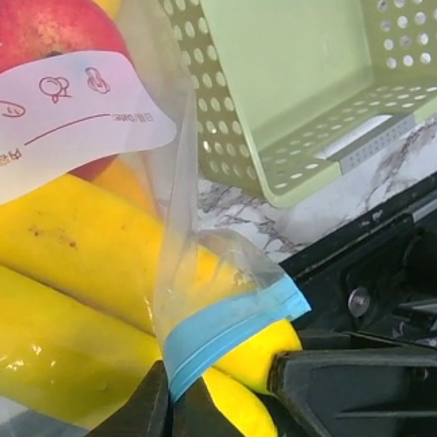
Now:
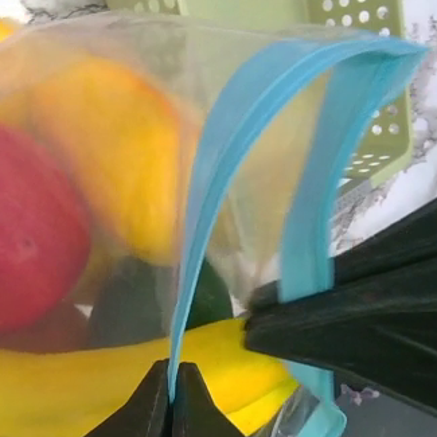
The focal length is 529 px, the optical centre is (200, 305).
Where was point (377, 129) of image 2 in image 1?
[425, 57]
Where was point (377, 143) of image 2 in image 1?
[425, 73]
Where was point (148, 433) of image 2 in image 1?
on the gripper
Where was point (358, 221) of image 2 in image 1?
[411, 161]
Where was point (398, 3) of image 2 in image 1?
out of view
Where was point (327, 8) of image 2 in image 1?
out of view
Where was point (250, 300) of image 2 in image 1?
moved
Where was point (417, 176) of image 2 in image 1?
out of view
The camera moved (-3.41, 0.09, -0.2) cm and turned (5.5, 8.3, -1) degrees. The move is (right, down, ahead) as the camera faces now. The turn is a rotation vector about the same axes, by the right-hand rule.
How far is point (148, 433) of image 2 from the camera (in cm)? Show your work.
Same point in image 1: it moves with the camera, so can't triangulate
Estimated depth ≈ 9.2 cm
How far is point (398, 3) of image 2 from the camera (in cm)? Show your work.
Same point in image 1: out of view, so can't triangulate
Estimated depth ≈ 38.8 cm
